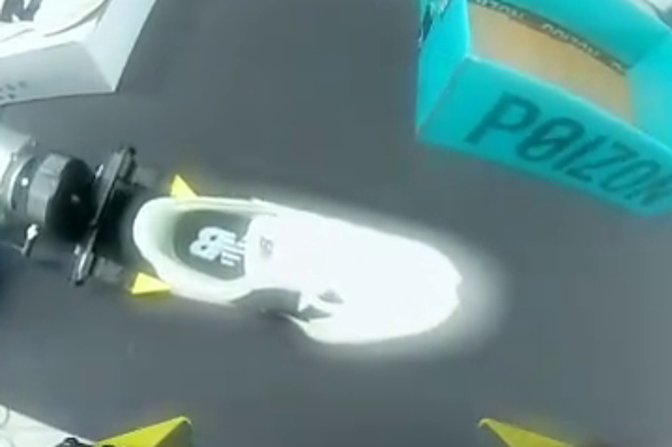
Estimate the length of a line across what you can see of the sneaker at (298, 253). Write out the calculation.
Physical size ≈ 8.9 cm
Opposite edges: (282, 314), (310, 212)
Apparent size = √((310 − 282)² + (314 − 212)²) = 106 px
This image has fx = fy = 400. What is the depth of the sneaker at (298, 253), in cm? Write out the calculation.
Distance = focal length × physical size ÷ apparent size = 400 × 8.9 ÷ 106 = 33.6 cm
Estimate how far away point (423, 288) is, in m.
0.345
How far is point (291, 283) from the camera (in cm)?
30.8
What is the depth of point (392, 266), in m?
0.337
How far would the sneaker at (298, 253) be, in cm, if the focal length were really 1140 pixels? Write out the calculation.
Distance = focal length × physical size ÷ apparent size = 1140 × 8.9 ÷ 106 = 95.7 cm
